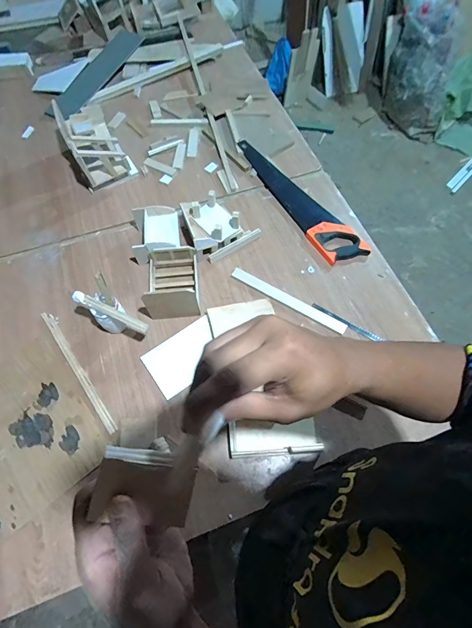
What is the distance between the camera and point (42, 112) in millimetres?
1124

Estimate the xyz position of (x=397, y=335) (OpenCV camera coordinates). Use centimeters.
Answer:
(39.5, 5.3, 80.6)

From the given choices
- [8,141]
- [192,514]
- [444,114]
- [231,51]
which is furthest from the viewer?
[444,114]

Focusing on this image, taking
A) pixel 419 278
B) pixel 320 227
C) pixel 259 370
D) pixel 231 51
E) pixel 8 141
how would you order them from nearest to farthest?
pixel 259 370 → pixel 320 227 → pixel 8 141 → pixel 231 51 → pixel 419 278

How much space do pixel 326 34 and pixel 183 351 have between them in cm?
222.4

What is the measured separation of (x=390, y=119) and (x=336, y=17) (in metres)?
0.665

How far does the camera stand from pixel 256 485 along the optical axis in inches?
25.91

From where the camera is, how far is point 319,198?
96.1cm

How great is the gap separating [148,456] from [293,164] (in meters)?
1.024

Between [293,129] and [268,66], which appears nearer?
[293,129]

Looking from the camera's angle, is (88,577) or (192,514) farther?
(192,514)

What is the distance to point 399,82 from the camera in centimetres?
202.2

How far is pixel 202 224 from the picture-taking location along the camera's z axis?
34.35 inches

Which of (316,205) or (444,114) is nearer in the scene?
(316,205)

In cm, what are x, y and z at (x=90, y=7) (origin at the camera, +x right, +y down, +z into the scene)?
(-53.9, -113.5, 122.1)

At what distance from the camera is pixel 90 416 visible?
27.87 inches

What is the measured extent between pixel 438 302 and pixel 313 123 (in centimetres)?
142.3

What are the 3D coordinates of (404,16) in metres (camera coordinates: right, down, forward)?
(0.933, -1.657, 1.832)

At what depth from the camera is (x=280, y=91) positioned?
86.04 inches

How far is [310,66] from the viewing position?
199.0 centimetres

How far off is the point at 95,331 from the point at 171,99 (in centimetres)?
85.8

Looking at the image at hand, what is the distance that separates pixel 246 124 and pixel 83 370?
2.916 feet

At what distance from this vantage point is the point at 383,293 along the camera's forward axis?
85.2cm
